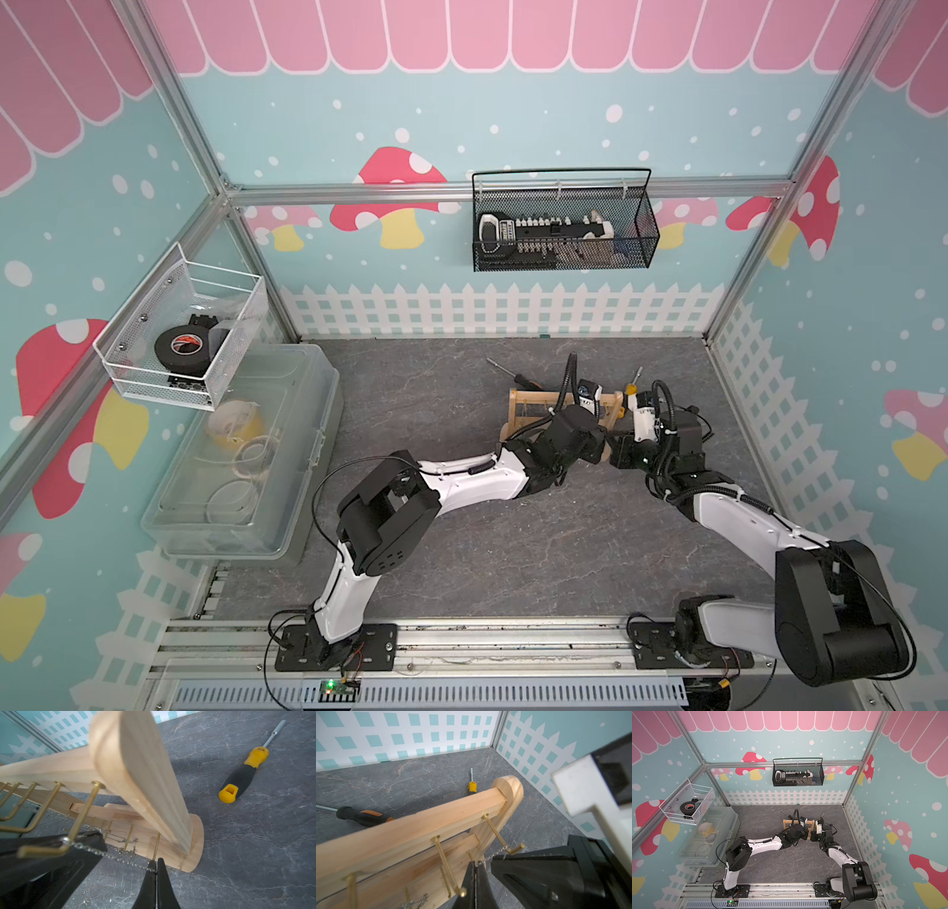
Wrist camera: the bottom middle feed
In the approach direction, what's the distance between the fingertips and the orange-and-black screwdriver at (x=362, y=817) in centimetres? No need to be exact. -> Still 11 cm.
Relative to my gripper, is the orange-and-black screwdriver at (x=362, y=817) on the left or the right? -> I'd say left.
